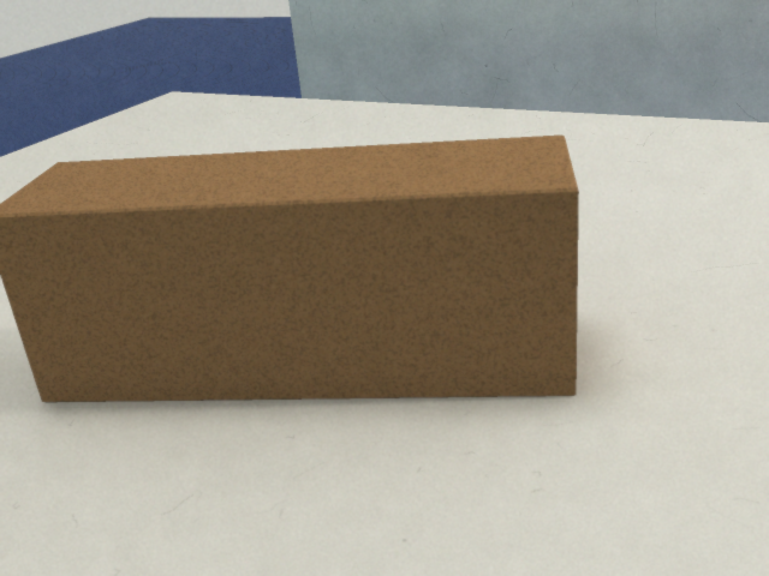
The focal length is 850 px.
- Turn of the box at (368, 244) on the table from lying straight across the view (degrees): 6
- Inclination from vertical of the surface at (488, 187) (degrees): 88
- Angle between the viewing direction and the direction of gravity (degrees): 63
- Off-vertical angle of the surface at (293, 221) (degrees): 0
